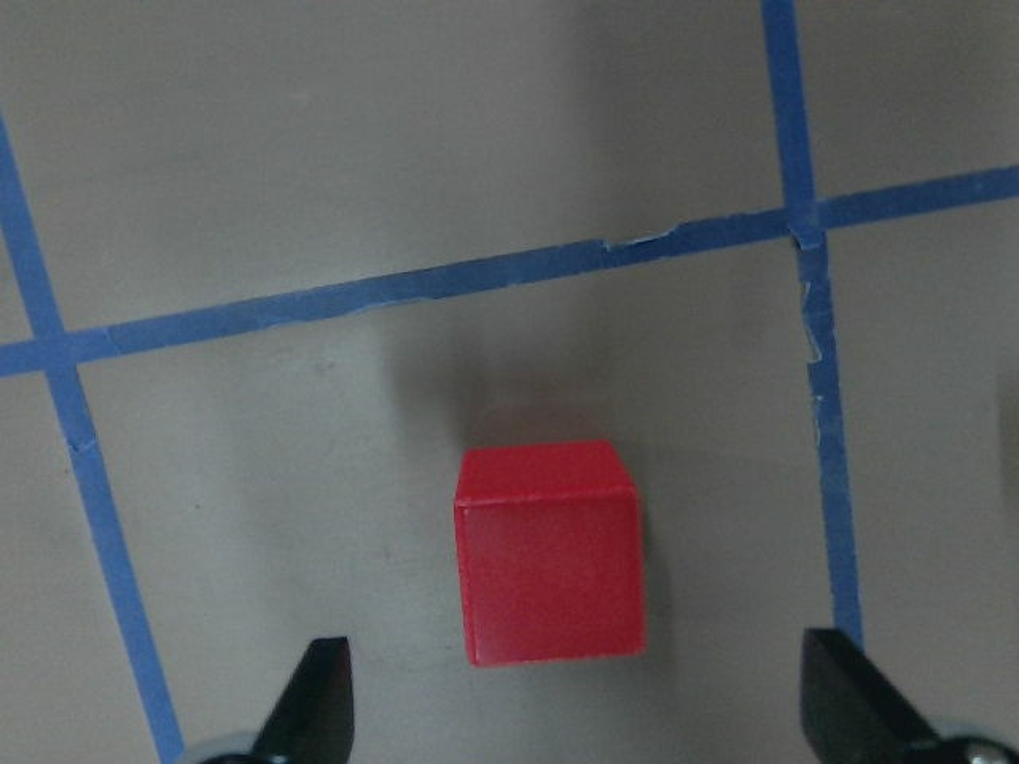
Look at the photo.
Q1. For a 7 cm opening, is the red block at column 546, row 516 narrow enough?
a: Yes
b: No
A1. a: Yes

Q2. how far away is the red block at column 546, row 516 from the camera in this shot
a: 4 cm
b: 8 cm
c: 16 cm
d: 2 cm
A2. c: 16 cm

